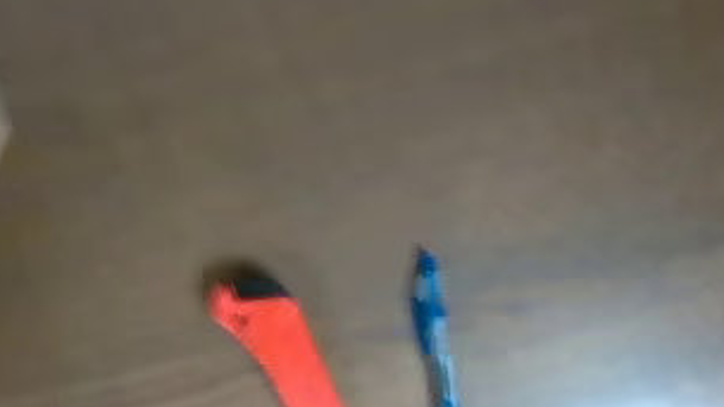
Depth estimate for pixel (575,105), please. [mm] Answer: roughly 413 millimeters
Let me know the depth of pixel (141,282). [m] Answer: roughly 0.383 meters
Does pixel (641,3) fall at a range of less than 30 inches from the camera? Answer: yes
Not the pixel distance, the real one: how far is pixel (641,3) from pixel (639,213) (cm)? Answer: roughly 11.2 centimeters
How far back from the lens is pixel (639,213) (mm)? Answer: roughly 415 millimeters
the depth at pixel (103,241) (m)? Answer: roughly 0.382 meters
